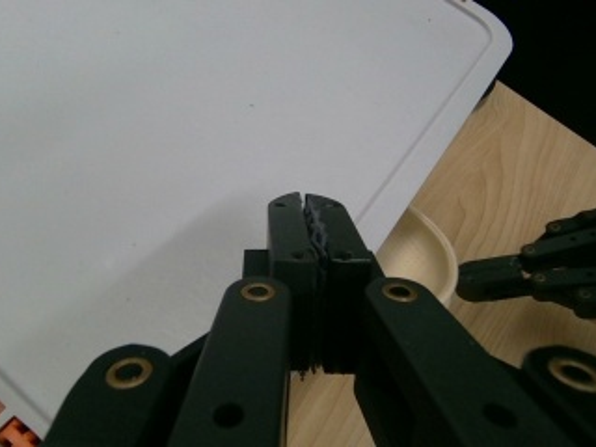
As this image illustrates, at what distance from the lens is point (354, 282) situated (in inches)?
3.05

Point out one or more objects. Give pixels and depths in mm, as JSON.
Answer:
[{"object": "lid", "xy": [101, 140], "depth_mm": 113}]

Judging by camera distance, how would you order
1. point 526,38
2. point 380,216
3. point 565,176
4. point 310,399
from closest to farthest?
1. point 380,216
2. point 310,399
3. point 565,176
4. point 526,38

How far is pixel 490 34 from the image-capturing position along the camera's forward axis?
0.193 meters

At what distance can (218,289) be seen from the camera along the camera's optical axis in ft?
0.334

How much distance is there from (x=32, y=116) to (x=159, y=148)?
0.123ft

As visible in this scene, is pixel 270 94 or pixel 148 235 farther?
pixel 270 94

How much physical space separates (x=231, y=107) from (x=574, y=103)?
0.503 metres

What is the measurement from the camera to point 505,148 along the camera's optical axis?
1.415 feet

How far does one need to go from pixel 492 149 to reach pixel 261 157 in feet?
1.204

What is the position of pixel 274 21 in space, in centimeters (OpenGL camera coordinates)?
(-0.9, 8.0, -15.9)

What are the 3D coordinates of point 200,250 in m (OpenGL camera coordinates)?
(-0.026, -0.007, -0.106)

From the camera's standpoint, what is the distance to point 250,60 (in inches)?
5.70

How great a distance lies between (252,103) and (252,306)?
0.292 ft

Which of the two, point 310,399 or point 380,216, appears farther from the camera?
point 310,399

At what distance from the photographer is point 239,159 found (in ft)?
0.403

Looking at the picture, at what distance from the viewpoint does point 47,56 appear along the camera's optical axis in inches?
4.81

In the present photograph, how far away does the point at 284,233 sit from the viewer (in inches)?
3.34
